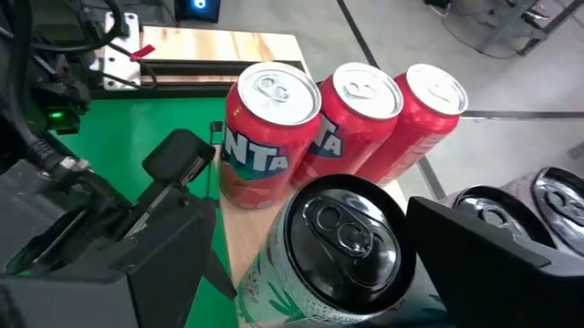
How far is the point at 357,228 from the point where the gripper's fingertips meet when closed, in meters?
0.016

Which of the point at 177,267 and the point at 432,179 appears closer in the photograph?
the point at 177,267

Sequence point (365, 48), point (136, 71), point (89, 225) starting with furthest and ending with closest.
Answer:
point (365, 48)
point (136, 71)
point (89, 225)

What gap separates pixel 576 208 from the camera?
6.01 inches

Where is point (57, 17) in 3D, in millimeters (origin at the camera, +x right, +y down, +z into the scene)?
(-258, -160, 324)

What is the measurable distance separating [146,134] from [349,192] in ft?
1.341

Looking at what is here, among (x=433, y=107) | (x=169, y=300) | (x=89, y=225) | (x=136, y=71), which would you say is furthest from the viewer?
(x=136, y=71)

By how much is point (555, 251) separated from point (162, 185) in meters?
0.195

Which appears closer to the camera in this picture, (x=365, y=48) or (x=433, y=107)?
(x=433, y=107)

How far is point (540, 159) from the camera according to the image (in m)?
1.980

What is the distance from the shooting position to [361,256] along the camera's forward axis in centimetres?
10.5

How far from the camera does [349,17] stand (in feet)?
7.491

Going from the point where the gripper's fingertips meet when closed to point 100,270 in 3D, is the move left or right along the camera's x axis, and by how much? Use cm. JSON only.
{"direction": "left", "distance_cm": 4.8}

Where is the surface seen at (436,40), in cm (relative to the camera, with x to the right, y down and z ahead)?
(122.3, -102.0, 246.2)

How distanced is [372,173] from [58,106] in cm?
27.4

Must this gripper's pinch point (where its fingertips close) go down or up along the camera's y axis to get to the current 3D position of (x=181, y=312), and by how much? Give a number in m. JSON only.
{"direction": "down", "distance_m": 0.022}

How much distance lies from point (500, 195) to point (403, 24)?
2.735m

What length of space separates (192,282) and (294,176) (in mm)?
192

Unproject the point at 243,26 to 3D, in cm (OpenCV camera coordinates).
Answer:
(-30.5, -86.8, 189.0)

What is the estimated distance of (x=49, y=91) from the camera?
21.6 centimetres

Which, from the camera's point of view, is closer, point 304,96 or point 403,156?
point 304,96

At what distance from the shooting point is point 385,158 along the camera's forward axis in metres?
0.266

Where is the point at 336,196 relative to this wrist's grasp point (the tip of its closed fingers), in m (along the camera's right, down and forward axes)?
(0.008, -0.005, 0.010)

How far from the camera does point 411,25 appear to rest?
8.168 ft

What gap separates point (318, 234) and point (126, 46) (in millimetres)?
518

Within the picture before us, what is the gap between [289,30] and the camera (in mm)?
2006

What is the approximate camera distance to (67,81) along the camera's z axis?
9.52 inches
